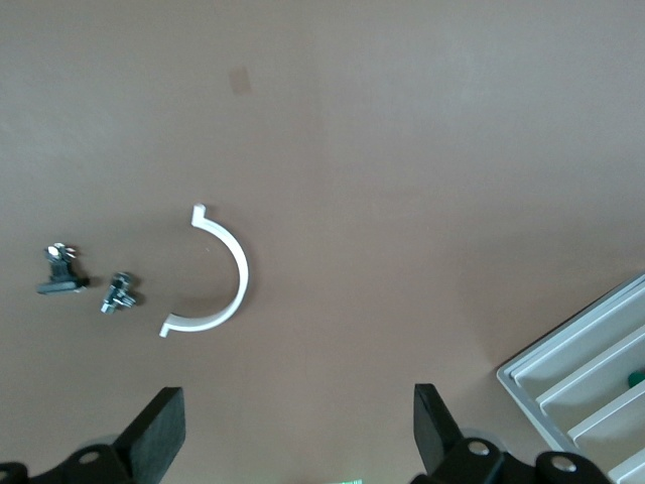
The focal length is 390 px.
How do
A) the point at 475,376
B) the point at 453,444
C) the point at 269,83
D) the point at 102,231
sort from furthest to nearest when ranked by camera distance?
the point at 475,376 → the point at 102,231 → the point at 269,83 → the point at 453,444

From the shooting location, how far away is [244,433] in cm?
61.9

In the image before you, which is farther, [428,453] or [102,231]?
[102,231]

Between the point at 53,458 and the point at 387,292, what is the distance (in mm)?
584

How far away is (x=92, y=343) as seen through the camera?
563 millimetres

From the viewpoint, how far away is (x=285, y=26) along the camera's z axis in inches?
18.40

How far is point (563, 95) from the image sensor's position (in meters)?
0.506

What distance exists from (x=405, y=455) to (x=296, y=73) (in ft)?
2.004

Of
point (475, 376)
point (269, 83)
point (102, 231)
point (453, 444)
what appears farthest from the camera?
point (475, 376)

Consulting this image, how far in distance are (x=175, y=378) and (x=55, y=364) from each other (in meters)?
0.173

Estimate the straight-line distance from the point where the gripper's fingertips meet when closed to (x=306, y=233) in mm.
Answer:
382

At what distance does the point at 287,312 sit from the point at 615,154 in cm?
50.4

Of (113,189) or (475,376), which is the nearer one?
(113,189)

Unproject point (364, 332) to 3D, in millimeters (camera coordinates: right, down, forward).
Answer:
(58, 128, 583)

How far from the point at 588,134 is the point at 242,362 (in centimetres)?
58.1

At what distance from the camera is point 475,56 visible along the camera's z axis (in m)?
0.488

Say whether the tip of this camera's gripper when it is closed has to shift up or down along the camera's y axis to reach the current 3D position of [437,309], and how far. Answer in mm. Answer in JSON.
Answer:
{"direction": "down", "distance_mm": 31}

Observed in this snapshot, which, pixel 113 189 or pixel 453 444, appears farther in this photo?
pixel 113 189

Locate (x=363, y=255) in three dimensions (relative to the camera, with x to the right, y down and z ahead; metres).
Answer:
(0.053, 0.013, 0.550)

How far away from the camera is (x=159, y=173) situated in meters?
0.505

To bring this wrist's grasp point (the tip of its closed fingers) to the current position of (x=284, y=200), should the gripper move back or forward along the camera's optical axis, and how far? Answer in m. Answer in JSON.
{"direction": "forward", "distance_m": 0.359}

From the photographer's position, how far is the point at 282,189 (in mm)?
519

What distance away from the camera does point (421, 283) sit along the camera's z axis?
56.7 centimetres

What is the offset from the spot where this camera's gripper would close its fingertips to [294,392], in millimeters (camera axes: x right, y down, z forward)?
(-37, 164, 440)

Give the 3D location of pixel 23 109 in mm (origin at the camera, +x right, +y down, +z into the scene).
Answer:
(-371, -168, 476)

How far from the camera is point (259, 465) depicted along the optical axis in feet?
2.090

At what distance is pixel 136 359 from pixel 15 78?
396 mm
